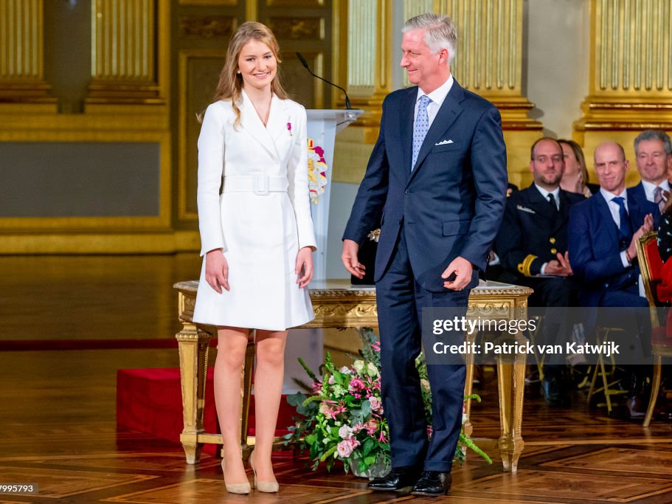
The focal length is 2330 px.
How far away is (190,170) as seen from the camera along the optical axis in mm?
27759

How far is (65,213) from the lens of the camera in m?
26.5

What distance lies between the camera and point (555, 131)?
49.0ft

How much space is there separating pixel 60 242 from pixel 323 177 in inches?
678

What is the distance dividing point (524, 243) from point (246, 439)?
3.86 meters

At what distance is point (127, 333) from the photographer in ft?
50.1

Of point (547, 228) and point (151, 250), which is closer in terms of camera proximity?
point (547, 228)

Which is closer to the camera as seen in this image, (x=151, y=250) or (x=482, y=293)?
(x=482, y=293)

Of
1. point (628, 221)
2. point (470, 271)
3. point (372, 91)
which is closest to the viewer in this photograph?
point (470, 271)

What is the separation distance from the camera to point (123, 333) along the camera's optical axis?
15265mm

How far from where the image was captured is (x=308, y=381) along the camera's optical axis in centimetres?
1000

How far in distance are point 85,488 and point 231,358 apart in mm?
681

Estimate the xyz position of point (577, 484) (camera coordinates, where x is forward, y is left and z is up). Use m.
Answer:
(8.21, -0.85, -0.82)

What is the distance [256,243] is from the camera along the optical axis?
7.68 m

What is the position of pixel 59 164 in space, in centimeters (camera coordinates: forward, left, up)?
(2633, 313, 99)

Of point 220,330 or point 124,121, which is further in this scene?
point 124,121

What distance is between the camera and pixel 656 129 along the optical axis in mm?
14419

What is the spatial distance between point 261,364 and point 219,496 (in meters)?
0.47

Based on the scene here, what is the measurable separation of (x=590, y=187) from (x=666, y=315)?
306 cm

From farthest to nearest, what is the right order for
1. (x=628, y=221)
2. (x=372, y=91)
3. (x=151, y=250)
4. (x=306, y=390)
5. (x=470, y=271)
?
(x=151, y=250) → (x=372, y=91) → (x=628, y=221) → (x=306, y=390) → (x=470, y=271)

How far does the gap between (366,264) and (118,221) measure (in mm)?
18167

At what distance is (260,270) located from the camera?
7.65 metres

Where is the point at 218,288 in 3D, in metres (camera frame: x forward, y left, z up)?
(7.63, 0.38, -0.12)
